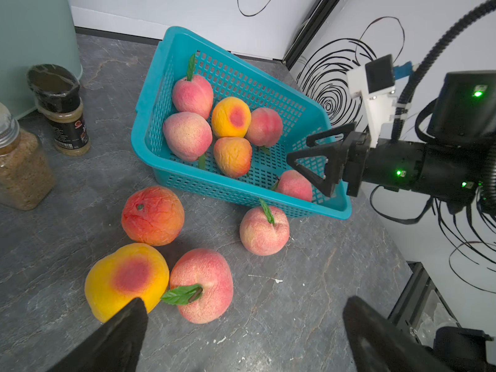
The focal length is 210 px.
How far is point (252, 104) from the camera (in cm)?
44.7
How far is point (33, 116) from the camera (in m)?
0.281
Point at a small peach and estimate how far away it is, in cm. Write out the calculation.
Location: (232, 150)
Opposite edges: (214, 157), (251, 157)
Apparent size = 251 - 214 = 37 px
Physical size ≈ 6.3 cm
Distance = focal length * physical size / apparent size = 210 * 6.3 / 37 = 35.8 cm
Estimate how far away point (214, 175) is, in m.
0.253
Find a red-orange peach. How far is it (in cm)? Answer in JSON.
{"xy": [201, 267], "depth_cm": 23.8}
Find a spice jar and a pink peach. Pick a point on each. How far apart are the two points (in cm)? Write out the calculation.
Spice jar: pixel (53, 83), depth ≈ 20.6 cm
Pink peach: pixel (187, 129), depth ≈ 30.5 cm
Offset in the image plane ≈ 10.8 cm
Depth offset = 30.5 - 20.6 = 9.9 cm
Distance = sqrt(offset in the image plane^2 + depth offset^2) = sqrt(10.8^2 + 9.9^2) = 14.7 cm
